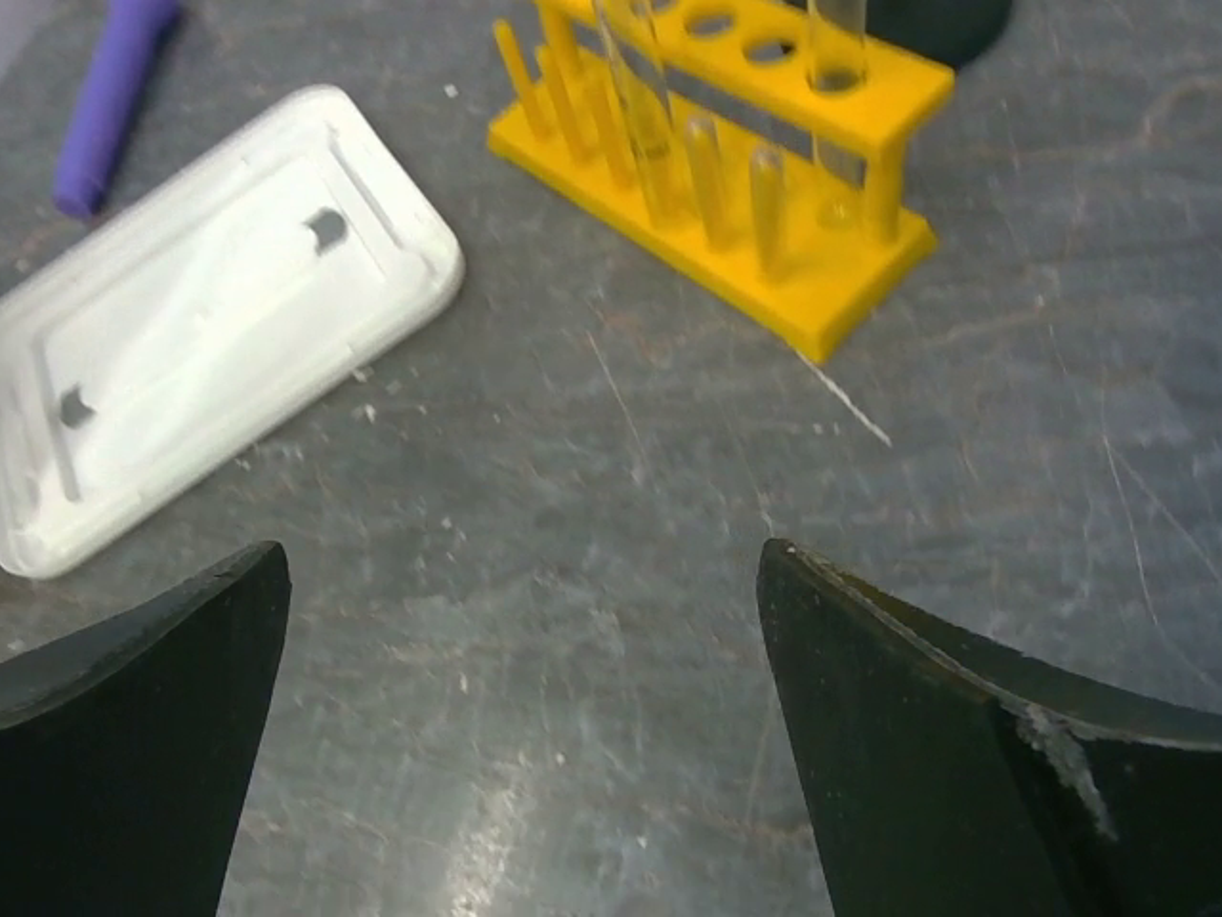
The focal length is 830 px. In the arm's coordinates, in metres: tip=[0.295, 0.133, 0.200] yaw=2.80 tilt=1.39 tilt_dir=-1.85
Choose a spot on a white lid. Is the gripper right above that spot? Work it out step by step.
White lid: at (205, 316)
Spot straight below the gripper: (676, 736)
Error right in the picture: about -0.254 m
Error up in the picture: about 0.248 m
Picture right, in the arm's axes = (cos(yaw), sin(yaw)) = (cos(2.80), sin(2.80)) = (-0.942, 0.335)
Picture up, in the arm's axes = (-sin(yaw), cos(yaw)) = (-0.335, -0.942)
Move = error right * picture right + error up * picture up = -0.254 * (-0.942, 0.335) + 0.248 * (-0.335, -0.942) = (0.156, -0.319) m
New position = tip + move = (0.295, 0.133) + (0.156, -0.319) = (0.451, -0.186) m
Length of the move = sqrt(0.156^2 + (-0.319)^2) = 0.355 m
Lined up (within 0.02 m)? 0.355 >= 0.02, so no
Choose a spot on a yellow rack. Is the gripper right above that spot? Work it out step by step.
Yellow rack: at (806, 287)
Spot straight below the gripper: (676, 736)
Error right in the picture: about 0.074 m
Error up in the picture: about 0.179 m
Picture right, in the arm's axes = (cos(yaw), sin(yaw)) = (cos(2.80), sin(2.80)) = (-0.942, 0.335)
Picture up, in the arm's axes = (-sin(yaw), cos(yaw)) = (-0.335, -0.942)
Move = error right * picture right + error up * picture up = 0.074 * (-0.942, 0.335) + 0.179 * (-0.335, -0.942) = (-0.130, -0.144) m
New position = tip + move = (0.295, 0.133) + (-0.130, -0.144) = (0.165, -0.011) m
Length of the move = sqrt((-0.130)^2 + (-0.144)^2) = 0.194 m
Lined up (within 0.02 m)? 0.194 >= 0.02, so no
